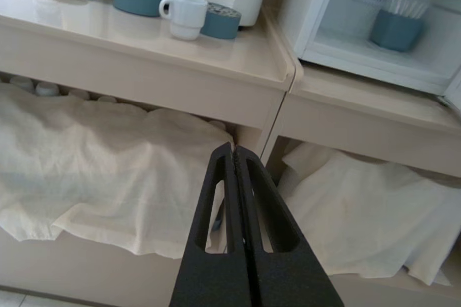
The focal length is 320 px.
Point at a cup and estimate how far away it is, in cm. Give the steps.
Position in the image: (188, 6)
Edges: (160, 13), (204, 20)
Size in pixels = sqrt((204 - 160)^2 + (20 - 13)^2) = 45 px
Physical size ≈ 8.7 cm
Distance from the camera = focal length * physical size / size in pixels = 320 * 8.7 / 45 = 61.9 cm
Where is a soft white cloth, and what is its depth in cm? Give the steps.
Position in the image: (91, 165)
Edges: (81, 236), (103, 102)
Size in pixels = sqrt((103 - 81)^2 + (236 - 102)^2) = 136 px
Physical size ≈ 36.9 cm
Distance from the camera = focal length * physical size / size in pixels = 320 * 36.9 / 136 = 86.8 cm
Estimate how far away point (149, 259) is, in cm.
90.0
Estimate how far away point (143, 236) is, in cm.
84.1
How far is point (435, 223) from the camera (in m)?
0.867
